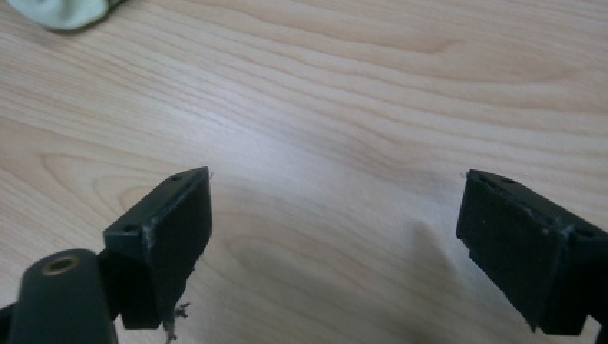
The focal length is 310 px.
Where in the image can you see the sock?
(68, 13)

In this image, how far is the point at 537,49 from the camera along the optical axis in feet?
0.488

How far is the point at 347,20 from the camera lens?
0.539 ft

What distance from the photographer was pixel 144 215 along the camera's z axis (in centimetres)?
6.7

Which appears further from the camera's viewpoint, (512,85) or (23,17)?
(23,17)

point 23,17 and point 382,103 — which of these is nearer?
point 382,103

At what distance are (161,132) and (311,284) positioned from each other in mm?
93

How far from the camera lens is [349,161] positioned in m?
0.128

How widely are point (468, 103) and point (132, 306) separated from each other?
0.470 ft

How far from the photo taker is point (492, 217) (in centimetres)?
8.0

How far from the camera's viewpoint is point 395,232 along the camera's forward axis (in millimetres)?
114

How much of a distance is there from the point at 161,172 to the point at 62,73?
0.088 metres

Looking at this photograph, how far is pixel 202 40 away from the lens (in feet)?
0.539

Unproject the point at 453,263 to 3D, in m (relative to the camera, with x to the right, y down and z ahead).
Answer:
(0.053, 0.032, 0.109)

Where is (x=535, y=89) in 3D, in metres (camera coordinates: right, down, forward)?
(0.104, -0.037, 0.139)

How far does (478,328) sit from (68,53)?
0.743 feet

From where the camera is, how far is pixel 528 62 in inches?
5.74

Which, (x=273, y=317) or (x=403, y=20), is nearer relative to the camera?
(x=273, y=317)
